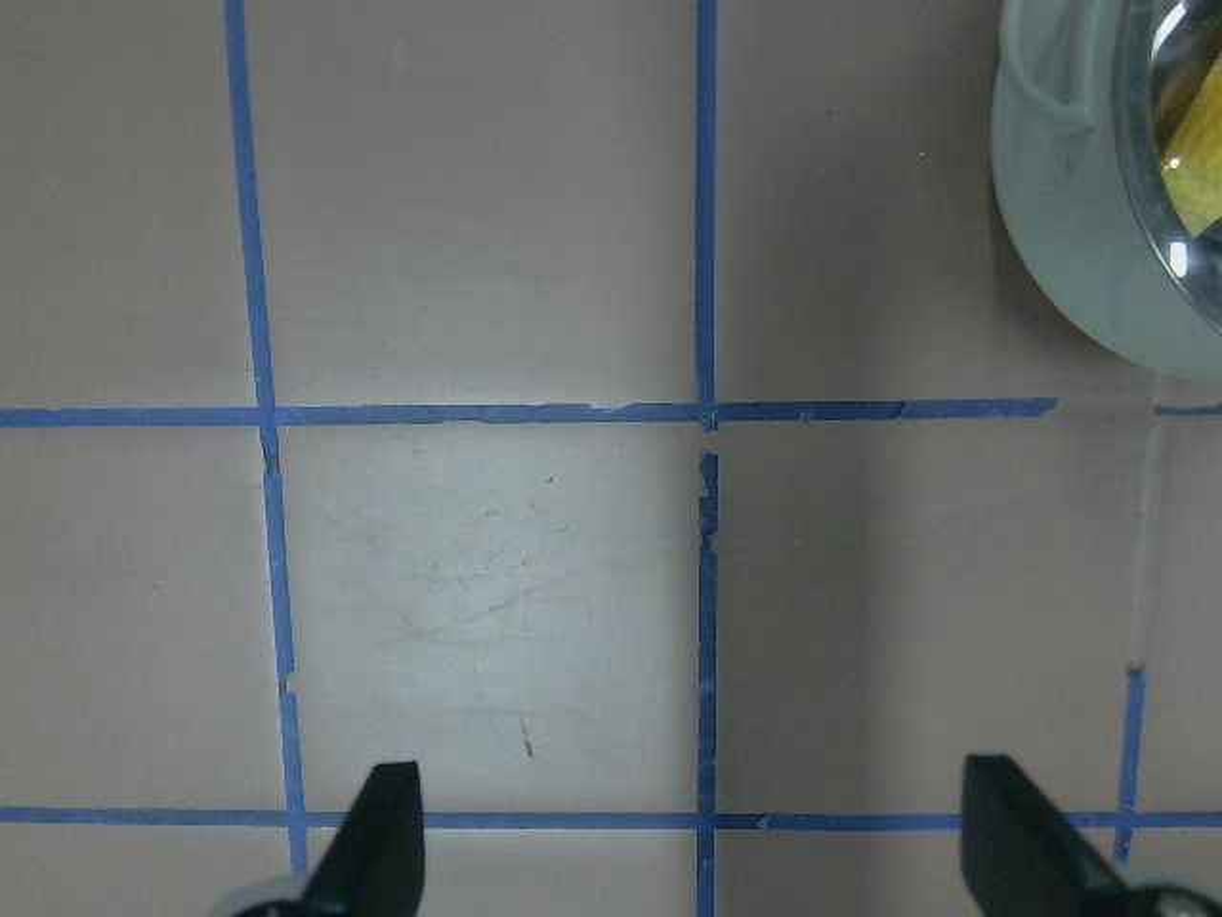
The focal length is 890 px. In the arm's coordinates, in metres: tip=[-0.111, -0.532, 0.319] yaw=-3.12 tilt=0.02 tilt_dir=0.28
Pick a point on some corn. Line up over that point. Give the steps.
Corn: pixel (1194, 151)
Spot straight below the gripper: (655, 498)
Offset right in the picture ~ 0.229 m
Offset up in the picture ~ 0.157 m
Picture right, in the arm's axes = (cos(yaw), sin(yaw)) = (cos(-3.12), sin(-3.12)) = (-1.000, -0.022)
Picture up, in the arm's axes = (-sin(yaw), cos(yaw)) = (0.022, -1.000)
Move = offset right * picture right + offset up * picture up = 0.229 * (-1.000, -0.022) + 0.157 * (0.022, -1.000) = (-0.226, -0.162) m
Goal = tip + move = (-0.111, -0.532) + (-0.226, -0.162) = (-0.337, -0.694) m
Distance to move = sqrt((-0.226)**2 + (-0.162)**2) = 0.278 m
Already lined up (within 0.02 m)? 0.278 >= 0.02, so no
